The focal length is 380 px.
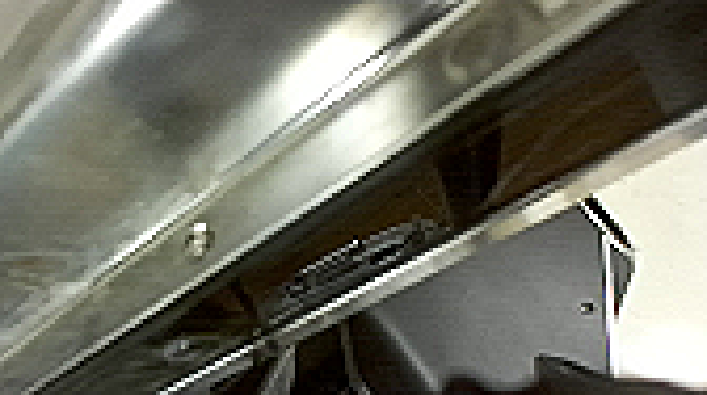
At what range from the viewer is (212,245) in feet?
0.429

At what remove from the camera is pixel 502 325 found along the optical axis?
31.0 centimetres

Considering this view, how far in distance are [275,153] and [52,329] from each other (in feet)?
0.421

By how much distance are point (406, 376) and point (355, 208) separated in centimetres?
26.4

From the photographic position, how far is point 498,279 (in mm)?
309

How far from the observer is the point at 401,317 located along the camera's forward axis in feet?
1.100

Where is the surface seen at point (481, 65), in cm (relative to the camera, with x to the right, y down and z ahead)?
(3.3, -3.4, 9.7)

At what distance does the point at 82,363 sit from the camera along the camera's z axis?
0.165 metres

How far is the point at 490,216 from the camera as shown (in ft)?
0.475

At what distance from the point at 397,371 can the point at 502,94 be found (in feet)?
0.984

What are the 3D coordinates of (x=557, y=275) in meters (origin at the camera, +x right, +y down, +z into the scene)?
(0.160, 0.061, 0.297)

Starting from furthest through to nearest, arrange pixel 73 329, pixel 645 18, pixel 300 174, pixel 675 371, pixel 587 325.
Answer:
pixel 675 371 → pixel 587 325 → pixel 73 329 → pixel 300 174 → pixel 645 18

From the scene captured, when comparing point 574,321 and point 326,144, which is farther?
point 574,321

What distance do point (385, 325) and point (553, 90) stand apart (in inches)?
10.92

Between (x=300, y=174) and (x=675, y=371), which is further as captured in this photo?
(x=675, y=371)

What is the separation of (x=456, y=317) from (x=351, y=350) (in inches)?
4.04

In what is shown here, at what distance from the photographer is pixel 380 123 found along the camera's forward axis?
0.362 ft

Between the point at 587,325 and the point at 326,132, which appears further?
the point at 587,325

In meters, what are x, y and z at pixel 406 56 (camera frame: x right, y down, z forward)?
(0.015, -0.041, 0.109)

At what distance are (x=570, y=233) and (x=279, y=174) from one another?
26.1 cm

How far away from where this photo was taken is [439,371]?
0.328m

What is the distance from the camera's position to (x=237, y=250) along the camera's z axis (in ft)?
0.418

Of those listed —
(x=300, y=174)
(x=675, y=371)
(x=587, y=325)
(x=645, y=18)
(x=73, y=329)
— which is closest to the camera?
(x=645, y=18)
